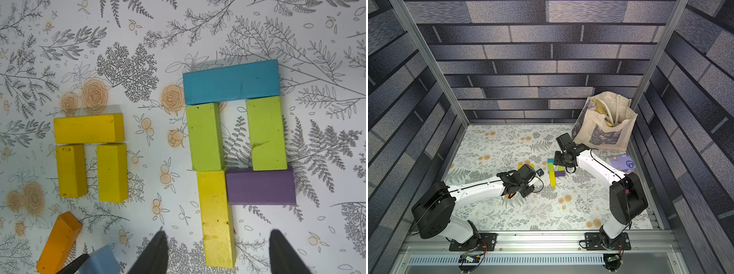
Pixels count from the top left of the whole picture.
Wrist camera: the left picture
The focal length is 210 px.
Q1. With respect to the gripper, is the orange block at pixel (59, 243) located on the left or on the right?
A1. To bring the tool in line with the orange block at pixel (59, 243), nudge it left.

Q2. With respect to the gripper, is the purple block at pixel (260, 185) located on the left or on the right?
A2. To bring the tool in line with the purple block at pixel (260, 185), nudge it right.

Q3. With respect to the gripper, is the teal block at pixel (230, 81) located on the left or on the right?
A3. To bring the tool in line with the teal block at pixel (230, 81), nudge it right.

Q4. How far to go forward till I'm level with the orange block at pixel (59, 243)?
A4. Measured along the approach axis, the fingertips are short of the orange block at pixel (59, 243) by 4 in.

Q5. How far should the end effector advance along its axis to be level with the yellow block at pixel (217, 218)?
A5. Ignoring sideways offset, the yellow block at pixel (217, 218) is ahead of the fingertips along the approach axis by 3 in.

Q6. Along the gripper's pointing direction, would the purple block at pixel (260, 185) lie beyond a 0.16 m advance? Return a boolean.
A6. False

